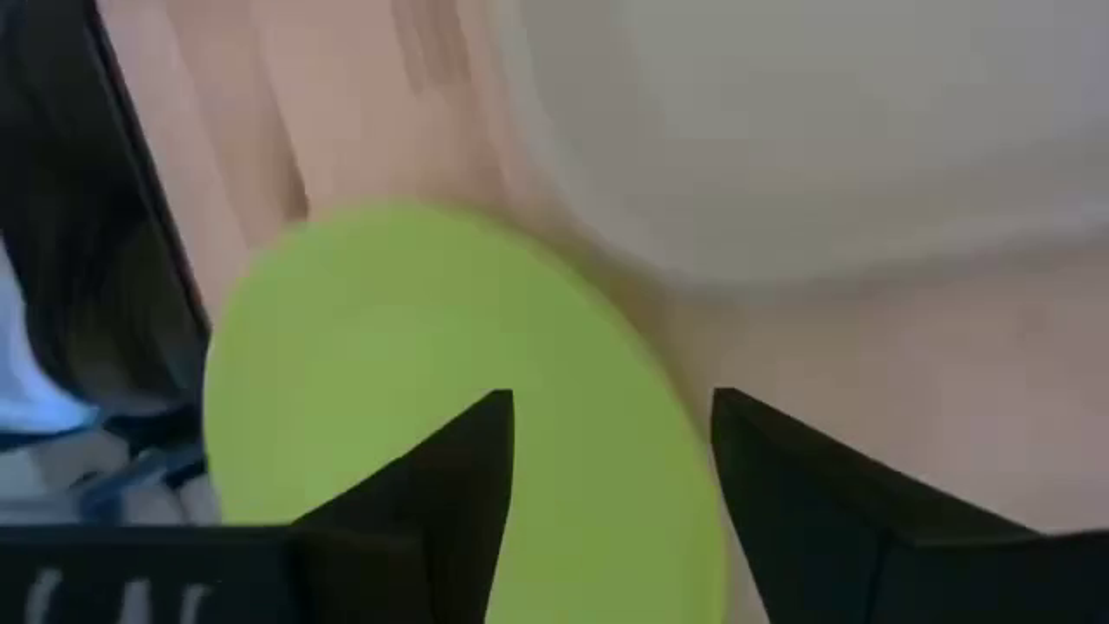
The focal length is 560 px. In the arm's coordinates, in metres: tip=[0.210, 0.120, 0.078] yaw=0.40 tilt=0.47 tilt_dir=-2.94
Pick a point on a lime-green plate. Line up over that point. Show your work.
Lime-green plate: pixel (418, 366)
Spot straight below the gripper: (679, 336)
Error right in the picture ≈ -0.091 m
Error up in the picture ≈ -0.023 m
Picture right, in the arm's axes = (cos(yaw), sin(yaw)) = (cos(0.40), sin(0.40)) = (0.921, 0.389)
Picture up, in the arm's axes = (-sin(yaw), cos(yaw)) = (-0.389, 0.921)
Move = error right × picture right + error up × picture up = -0.091 × (0.921, 0.389) + (-0.023) × (-0.389, 0.921) = (-0.075, -0.057) m
Goal = tip + move = (0.210, 0.120) + (-0.075, -0.057) = (0.135, 0.063) m
Distance to move = √((-0.075)² + (-0.057)²) = 0.094 m
Lined up before moving (within 0.02 m)? 0.094 ≥ 0.02, so no
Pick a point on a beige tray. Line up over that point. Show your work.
Beige tray: pixel (780, 139)
Spot straight below the gripper: (679, 336)
Error right in the picture ≈ 0.020 m
Error up in the picture ≈ 0.052 m
Picture right, in the arm's axes = (cos(yaw), sin(yaw)) = (cos(0.40), sin(0.40)) = (0.921, 0.389)
Picture up, in the arm's axes = (-sin(yaw), cos(yaw)) = (-0.389, 0.921)
Move = error right × picture right + error up × picture up = 0.020 × (0.921, 0.389) + 0.052 × (-0.389, 0.921) = (-0.002, 0.056) m
Goal = tip + move = (0.210, 0.120) + (-0.002, 0.056) = (0.208, 0.176) m
Distance to move = √((-0.002)² + 0.056²) = 0.056 m
Lined up before moving (within 0.02 m)? 0.056 ≥ 0.02, so no
